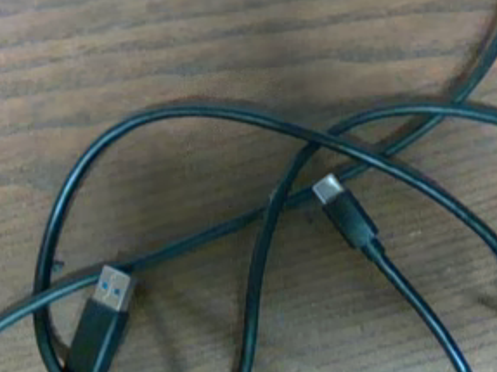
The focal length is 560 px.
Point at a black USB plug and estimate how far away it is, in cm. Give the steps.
Position in the image: (101, 327)
Edge pixels: (81, 320), (121, 335)
Apparent size = √((121 - 81)² + (335 - 320)²) = 43 px
Actual size ≈ 1.4 cm
Depth = focal length · actual size / apparent size = 560 · 1.4 / 43 = 18.2 cm
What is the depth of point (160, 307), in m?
0.195
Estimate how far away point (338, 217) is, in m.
0.182
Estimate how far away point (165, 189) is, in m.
0.200
